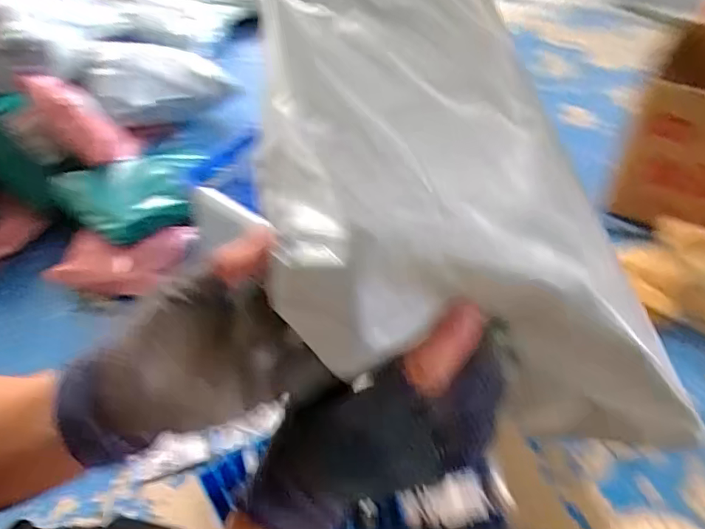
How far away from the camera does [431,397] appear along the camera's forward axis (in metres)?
0.268

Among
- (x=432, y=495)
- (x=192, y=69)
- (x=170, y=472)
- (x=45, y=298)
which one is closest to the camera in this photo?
(x=432, y=495)

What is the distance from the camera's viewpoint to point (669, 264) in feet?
3.504

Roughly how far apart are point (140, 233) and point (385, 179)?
92.5cm

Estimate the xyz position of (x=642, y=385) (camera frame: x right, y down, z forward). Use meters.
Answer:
(0.158, 0.066, 0.290)

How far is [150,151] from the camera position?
3.973 feet

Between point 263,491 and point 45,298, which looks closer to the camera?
point 263,491

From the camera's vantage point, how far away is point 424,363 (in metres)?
0.271

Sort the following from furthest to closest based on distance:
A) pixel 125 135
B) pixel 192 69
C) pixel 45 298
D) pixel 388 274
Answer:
pixel 192 69 > pixel 125 135 > pixel 45 298 > pixel 388 274

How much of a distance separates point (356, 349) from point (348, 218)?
6.5 centimetres

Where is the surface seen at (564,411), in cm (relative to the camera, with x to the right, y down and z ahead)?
(12.7, 8.8, 32.0)

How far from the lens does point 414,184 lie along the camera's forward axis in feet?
0.884

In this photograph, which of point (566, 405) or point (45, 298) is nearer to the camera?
point (566, 405)

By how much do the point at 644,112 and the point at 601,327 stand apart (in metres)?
1.049

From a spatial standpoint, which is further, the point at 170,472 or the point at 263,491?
the point at 170,472

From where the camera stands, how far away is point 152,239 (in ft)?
3.584

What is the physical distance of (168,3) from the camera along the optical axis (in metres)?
1.714

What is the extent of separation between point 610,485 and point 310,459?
0.792m

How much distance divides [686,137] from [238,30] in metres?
1.208

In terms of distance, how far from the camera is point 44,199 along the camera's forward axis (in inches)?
43.22

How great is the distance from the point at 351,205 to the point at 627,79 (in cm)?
165.0

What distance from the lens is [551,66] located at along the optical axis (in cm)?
161.0

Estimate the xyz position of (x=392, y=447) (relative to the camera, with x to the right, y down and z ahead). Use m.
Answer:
(0.021, 0.094, 0.276)
